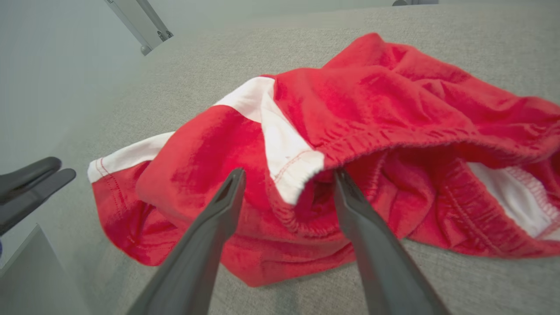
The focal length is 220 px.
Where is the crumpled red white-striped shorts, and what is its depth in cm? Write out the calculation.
Location: (210, 157)
Endpoints: (317, 68), (337, 266)
Span in the image = sqrt((337 - 317)^2 + (266 - 68)^2) = 199 px
Physical span: about 12.1 cm
Distance = focal length * physical span / span in the image = 220 * 12.1 / 199 = 13.4 cm
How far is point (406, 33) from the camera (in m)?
0.230
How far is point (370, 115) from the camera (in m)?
0.109
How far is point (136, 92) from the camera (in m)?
0.353
